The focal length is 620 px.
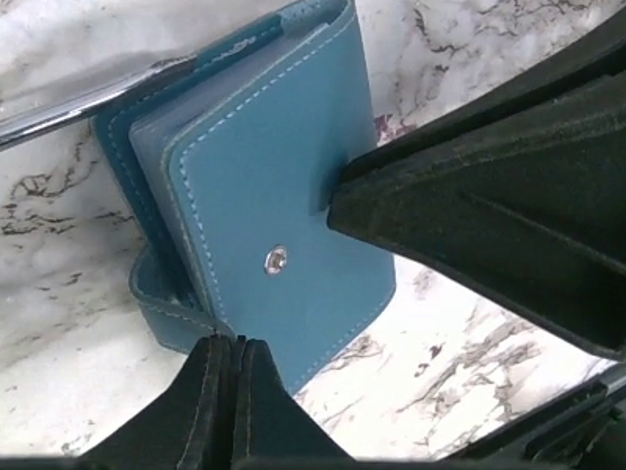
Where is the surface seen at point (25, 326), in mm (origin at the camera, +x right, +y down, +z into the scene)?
(-77, 24, 157)

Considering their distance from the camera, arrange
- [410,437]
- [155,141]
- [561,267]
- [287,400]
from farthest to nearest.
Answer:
[410,437]
[561,267]
[155,141]
[287,400]

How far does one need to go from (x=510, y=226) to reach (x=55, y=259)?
0.115 m

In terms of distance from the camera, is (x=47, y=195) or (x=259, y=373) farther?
(x=47, y=195)

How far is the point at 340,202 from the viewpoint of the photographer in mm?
162

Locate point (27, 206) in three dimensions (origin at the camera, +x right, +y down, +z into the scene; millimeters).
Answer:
(-69, -7, 145)

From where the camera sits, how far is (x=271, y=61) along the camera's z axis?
0.474ft

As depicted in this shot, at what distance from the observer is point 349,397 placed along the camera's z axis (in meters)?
0.273

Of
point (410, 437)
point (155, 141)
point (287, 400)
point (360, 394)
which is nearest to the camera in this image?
point (287, 400)

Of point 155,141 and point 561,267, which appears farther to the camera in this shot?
point 561,267

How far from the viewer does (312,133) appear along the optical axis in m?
0.158

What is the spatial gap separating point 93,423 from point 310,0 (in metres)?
0.140

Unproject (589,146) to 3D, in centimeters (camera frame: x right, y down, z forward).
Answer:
(5.8, -1.8, 13.4)

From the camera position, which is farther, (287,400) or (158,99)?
(158,99)

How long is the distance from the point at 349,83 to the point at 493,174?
0.148 feet

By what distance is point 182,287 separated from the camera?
163mm

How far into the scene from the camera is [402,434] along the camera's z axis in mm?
322

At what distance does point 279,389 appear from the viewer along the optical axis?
106 millimetres

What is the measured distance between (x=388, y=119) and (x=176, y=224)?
100 millimetres

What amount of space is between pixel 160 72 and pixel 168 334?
0.070m

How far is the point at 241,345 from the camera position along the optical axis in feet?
0.442

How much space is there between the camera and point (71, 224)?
154mm
